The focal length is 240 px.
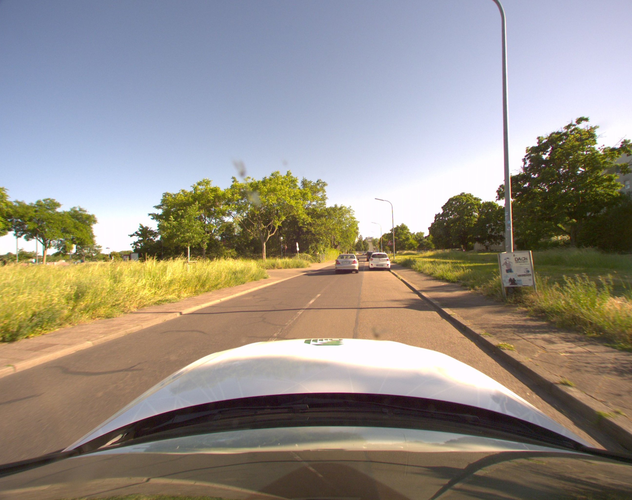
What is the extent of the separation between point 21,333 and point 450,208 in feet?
239

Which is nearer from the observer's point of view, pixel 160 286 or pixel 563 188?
pixel 160 286

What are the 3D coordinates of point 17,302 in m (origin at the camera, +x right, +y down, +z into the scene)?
(-6.42, 1.13, 5.01)

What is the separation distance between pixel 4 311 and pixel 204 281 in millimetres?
6100

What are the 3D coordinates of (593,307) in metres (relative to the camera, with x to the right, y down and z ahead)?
(4.66, 0.99, 4.03)

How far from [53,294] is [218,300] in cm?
427

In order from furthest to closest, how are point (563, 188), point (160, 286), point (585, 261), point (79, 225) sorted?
point (79, 225) → point (563, 188) → point (585, 261) → point (160, 286)

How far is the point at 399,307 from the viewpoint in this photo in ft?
21.2

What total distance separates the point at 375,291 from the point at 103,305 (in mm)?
8417

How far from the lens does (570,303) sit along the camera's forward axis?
384 centimetres

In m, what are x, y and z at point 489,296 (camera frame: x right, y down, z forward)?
(4.85, 1.35, 6.79)

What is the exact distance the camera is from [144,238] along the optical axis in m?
36.5

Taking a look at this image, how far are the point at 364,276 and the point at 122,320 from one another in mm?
12061

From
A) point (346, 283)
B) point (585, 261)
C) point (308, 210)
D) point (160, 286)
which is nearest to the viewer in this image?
point (160, 286)

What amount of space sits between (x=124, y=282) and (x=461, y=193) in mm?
73847

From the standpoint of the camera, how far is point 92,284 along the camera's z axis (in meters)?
6.91

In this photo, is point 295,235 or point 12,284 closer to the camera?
point 12,284

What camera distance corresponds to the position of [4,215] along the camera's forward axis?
22.9 metres

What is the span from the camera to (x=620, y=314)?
359 centimetres

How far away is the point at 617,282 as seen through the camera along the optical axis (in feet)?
23.9

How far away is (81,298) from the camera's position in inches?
248

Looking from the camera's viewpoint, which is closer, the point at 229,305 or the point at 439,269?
the point at 229,305

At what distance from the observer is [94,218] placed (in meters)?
29.0
